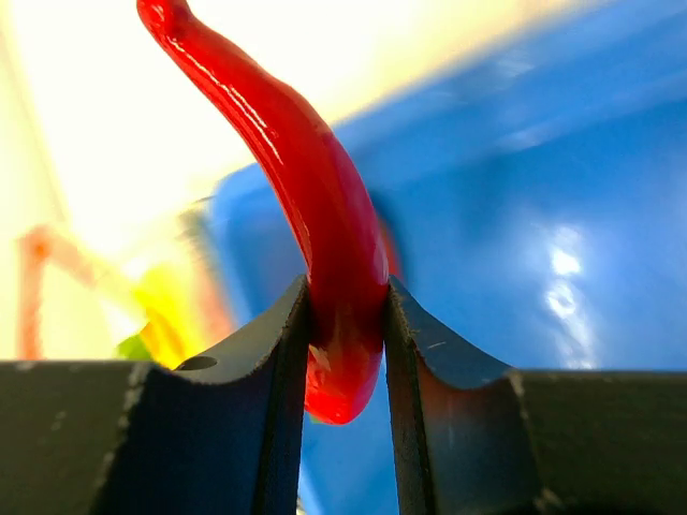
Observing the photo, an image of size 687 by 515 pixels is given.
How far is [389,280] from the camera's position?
14.3cm

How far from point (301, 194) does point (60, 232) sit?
2.424ft

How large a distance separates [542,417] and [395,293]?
0.306 feet

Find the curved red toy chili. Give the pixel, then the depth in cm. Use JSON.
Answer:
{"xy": [312, 182], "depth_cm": 11.3}

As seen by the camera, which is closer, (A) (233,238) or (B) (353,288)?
(B) (353,288)

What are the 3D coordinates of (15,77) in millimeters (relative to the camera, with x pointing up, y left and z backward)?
(262, 545, -653)

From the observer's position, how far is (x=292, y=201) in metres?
0.12

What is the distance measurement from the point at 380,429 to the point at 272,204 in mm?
213

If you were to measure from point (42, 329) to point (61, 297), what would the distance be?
0.188 feet

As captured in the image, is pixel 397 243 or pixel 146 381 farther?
pixel 397 243

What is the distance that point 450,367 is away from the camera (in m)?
0.08

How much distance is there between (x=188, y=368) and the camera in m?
0.08

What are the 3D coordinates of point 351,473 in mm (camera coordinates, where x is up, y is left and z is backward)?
(-185, 3, -327)

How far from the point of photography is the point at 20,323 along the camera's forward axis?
61.4 cm

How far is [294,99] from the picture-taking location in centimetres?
11.3

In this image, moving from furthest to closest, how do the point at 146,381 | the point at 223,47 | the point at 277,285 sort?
the point at 277,285
the point at 223,47
the point at 146,381

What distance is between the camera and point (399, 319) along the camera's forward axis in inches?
4.65

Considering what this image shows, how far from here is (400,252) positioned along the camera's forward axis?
0.34m
